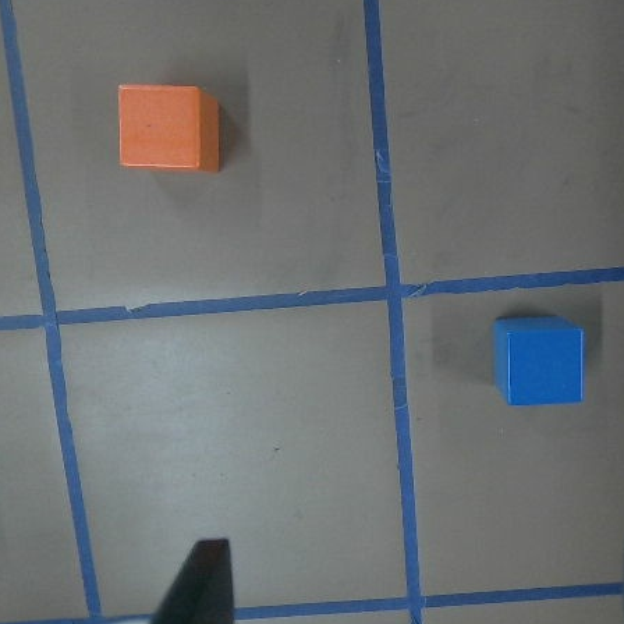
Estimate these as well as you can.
Input: Suppose the orange block located at (167,121) gets towed away from the blue block located at (538,351). Which side of the orange block located at (167,121) is at the back, right or left?
Output: right
Input: If the gripper's shell got scuffed by the orange block located at (167,121), which side, left or right in the camera's view, would the scuff most likely be on?
Output: left
Input: Is a rightward sweep from the image centre the one that risks meeting the blue block located at (538,351)?
Output: yes
